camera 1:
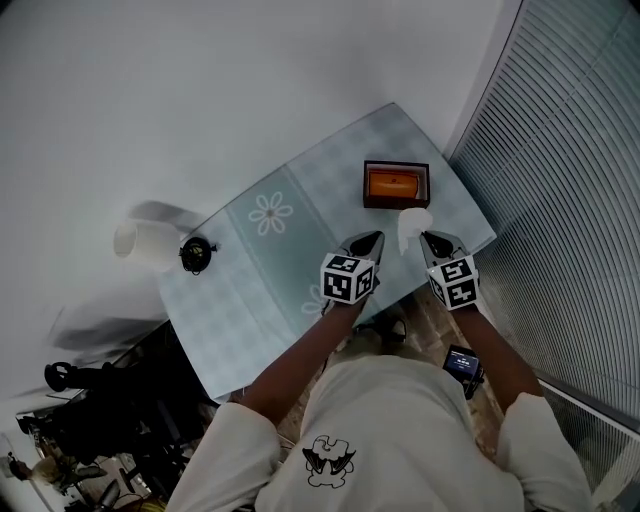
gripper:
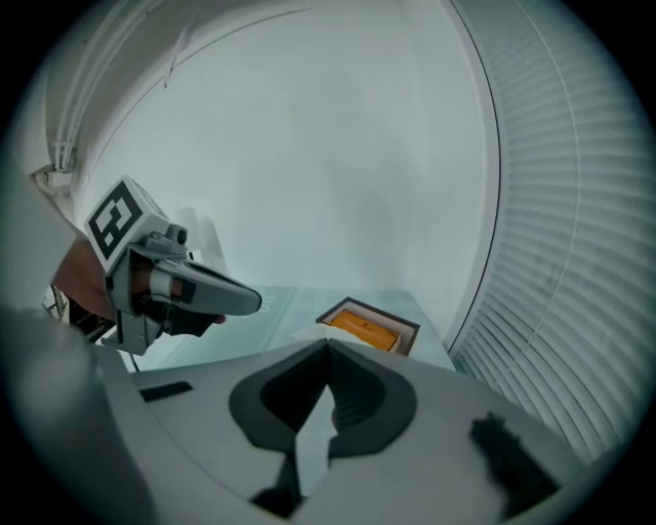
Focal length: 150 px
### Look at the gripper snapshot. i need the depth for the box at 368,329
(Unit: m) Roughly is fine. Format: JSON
{"answer_m": 0.32}

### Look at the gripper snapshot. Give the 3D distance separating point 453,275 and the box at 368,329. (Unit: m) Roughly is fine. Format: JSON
{"answer_m": 0.27}

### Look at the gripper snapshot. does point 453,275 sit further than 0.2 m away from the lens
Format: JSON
{"answer": true}

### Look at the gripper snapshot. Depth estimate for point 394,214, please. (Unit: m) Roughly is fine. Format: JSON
{"answer_m": 0.53}

